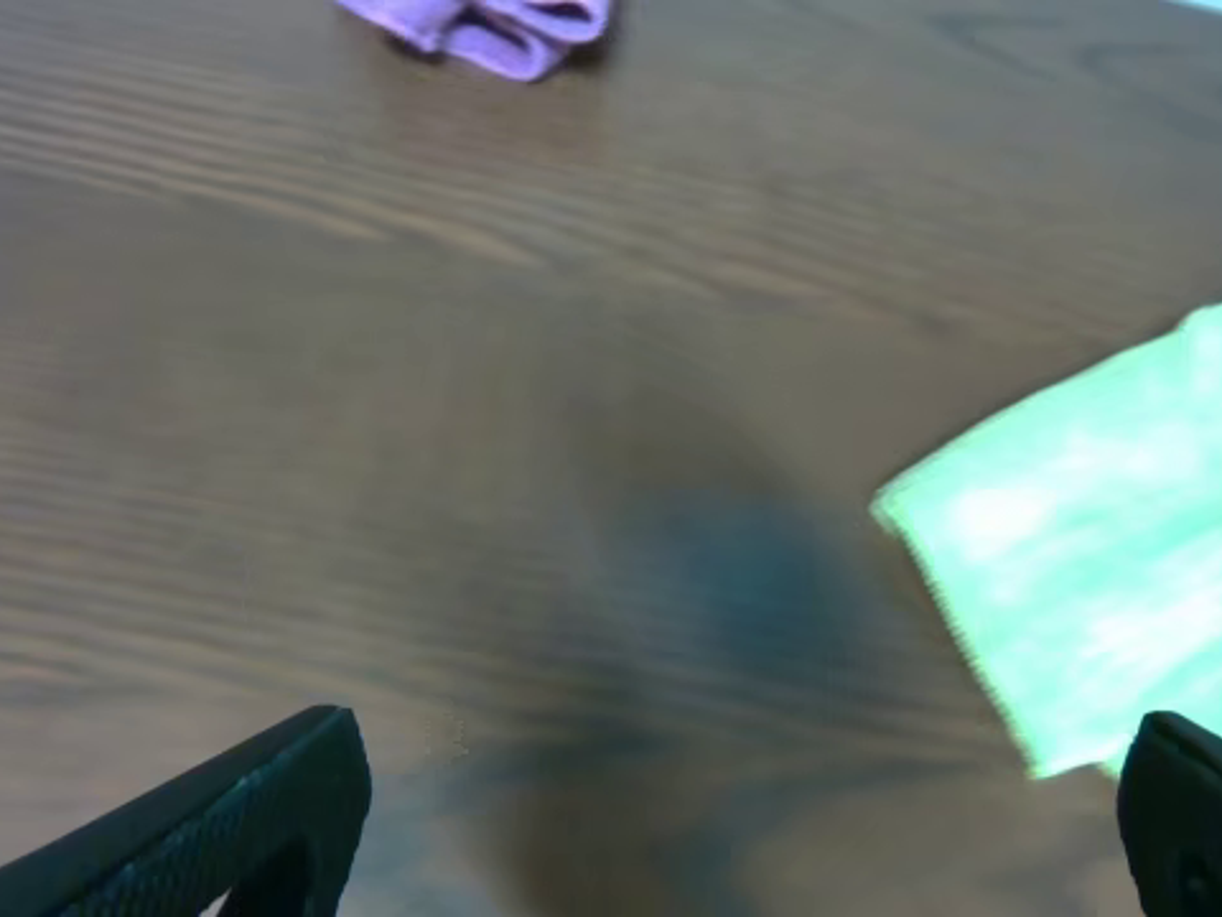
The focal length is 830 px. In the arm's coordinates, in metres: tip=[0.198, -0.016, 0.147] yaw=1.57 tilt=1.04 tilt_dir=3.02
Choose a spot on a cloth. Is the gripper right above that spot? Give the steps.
Cloth: at (1179, 531)
Spot straight below the gripper: (612, 885)
Offset right in the picture ≈ 0.205 m
Offset up in the picture ≈ 0.126 m
Picture right, in the arm's axes = (cos(yaw), sin(yaw)) = (cos(1.57), sin(1.57)) = (0.001, 1.000)
Picture up, in the arm's axes = (-sin(yaw), cos(yaw)) = (-1.000, 0.001)
Move = offset right * picture right + offset up * picture up = 0.205 * (0.001, 1.000) + 0.126 * (-1.000, 0.001) = (-0.126, 0.205) m
New position = tip + move = (0.198, -0.016) + (-0.126, 0.205) = (0.072, 0.189) m
Distance to move = sqrt((-0.126)^2 + 0.205^2) = 0.241 m
Lined up (within 0.02 m)? 0.241 >= 0.02, so no
